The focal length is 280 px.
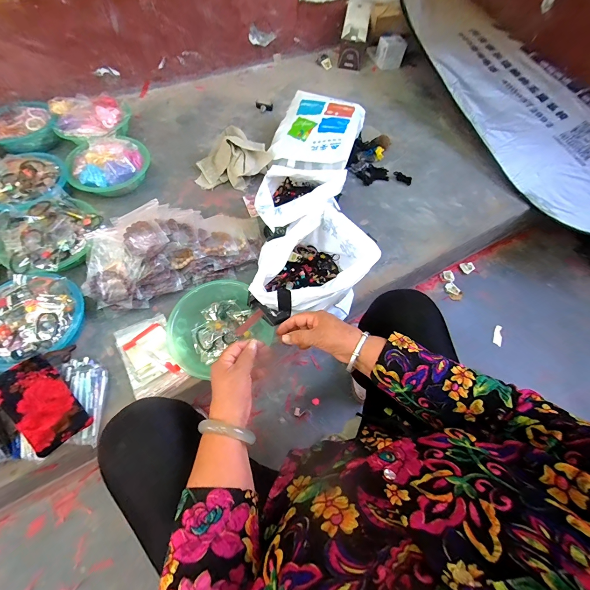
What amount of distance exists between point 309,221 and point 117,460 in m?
0.561

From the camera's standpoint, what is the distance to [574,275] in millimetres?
1107

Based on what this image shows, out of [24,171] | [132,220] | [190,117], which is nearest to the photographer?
[132,220]

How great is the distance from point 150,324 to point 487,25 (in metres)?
1.777

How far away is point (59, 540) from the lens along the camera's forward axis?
661 mm

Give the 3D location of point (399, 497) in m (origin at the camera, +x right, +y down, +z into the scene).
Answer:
(0.086, 0.166, 0.230)

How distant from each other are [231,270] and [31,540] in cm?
79.6

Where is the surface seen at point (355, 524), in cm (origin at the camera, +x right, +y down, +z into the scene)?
(5.0, 18.8, 23.0)

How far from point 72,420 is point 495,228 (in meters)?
1.344

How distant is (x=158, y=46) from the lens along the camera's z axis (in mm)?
1083

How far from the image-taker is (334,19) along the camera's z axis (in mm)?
1370

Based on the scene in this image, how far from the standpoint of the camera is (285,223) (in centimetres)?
78.1

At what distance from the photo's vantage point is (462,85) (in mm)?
1135

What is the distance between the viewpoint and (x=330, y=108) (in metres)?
0.959

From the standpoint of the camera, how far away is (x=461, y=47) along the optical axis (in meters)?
1.256

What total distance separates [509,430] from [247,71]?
1.615 m

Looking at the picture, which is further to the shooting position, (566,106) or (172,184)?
(566,106)

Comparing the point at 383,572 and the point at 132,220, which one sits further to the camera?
the point at 132,220

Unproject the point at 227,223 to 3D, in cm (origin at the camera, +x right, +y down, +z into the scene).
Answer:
(-19.6, -20.7, 81.6)

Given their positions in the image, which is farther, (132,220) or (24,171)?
(24,171)

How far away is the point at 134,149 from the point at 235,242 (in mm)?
479

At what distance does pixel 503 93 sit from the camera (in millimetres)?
1145

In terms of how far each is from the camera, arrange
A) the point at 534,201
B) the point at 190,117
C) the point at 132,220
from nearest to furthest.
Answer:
the point at 132,220, the point at 534,201, the point at 190,117
